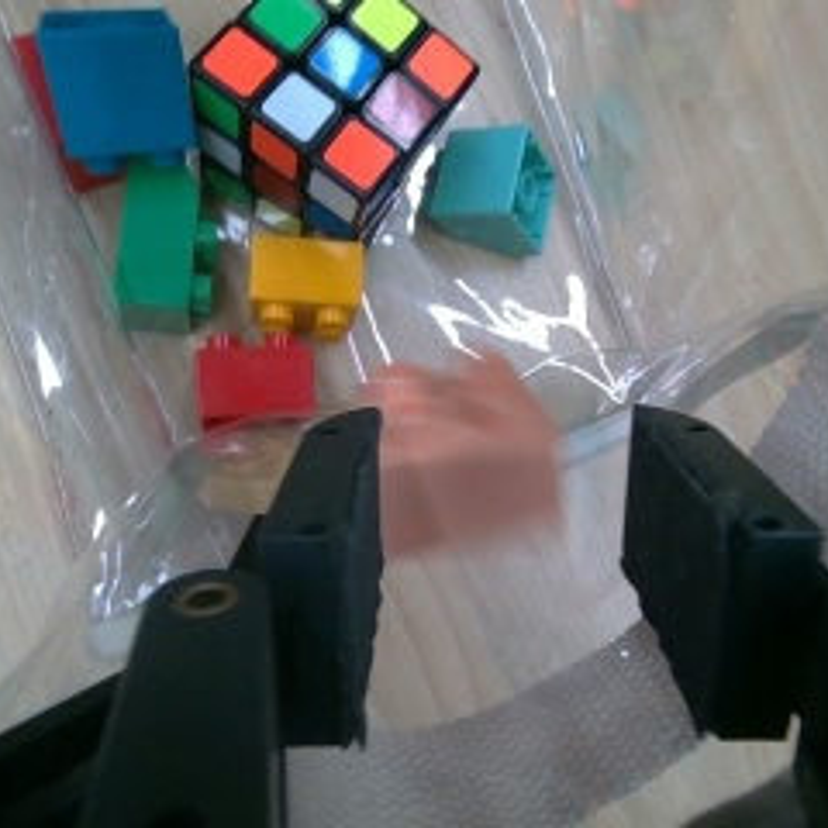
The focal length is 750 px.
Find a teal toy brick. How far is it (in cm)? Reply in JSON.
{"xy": [491, 181], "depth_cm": 23.8}
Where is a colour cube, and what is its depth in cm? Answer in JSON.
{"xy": [329, 81], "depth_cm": 19.2}
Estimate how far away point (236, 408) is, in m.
0.202
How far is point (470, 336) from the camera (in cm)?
25.7
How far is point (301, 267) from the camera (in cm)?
21.1
